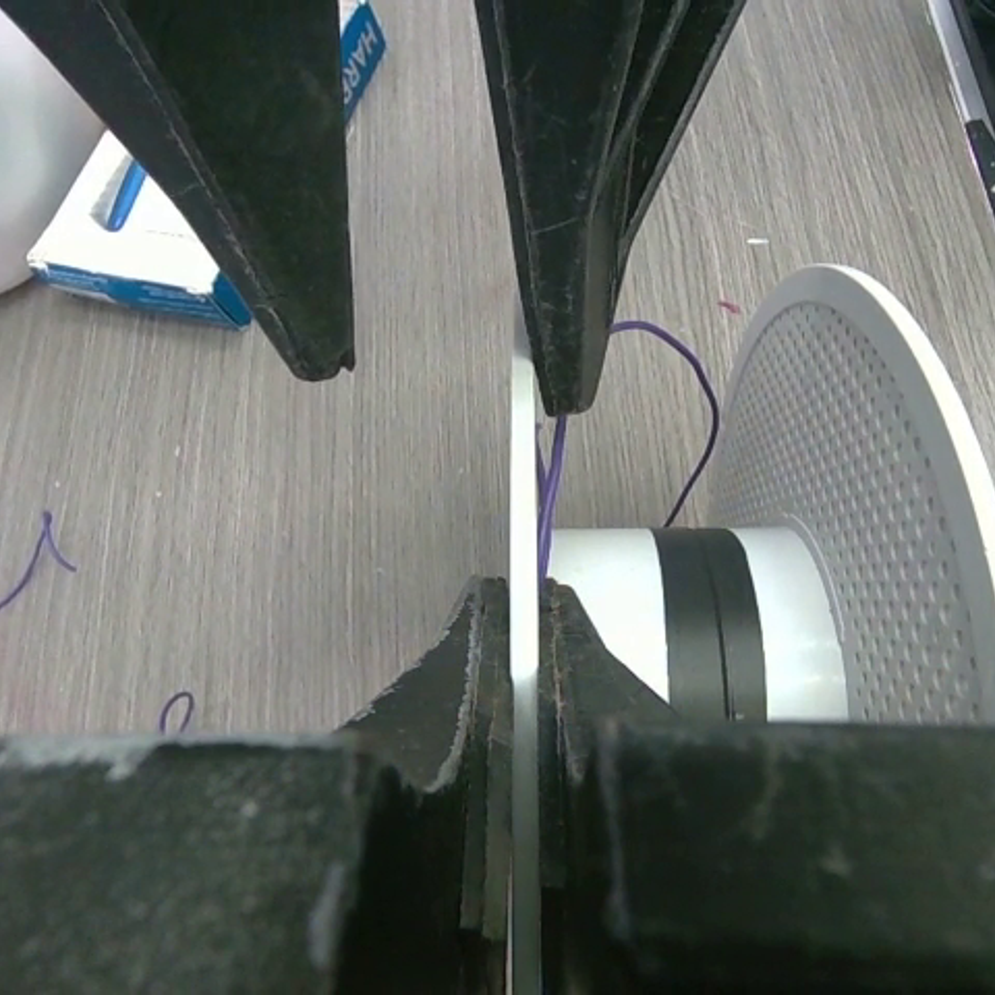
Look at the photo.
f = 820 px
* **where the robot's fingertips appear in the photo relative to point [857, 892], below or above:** Above.
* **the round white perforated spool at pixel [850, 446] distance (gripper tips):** 7 cm.
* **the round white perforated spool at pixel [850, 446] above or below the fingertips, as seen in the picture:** Above.
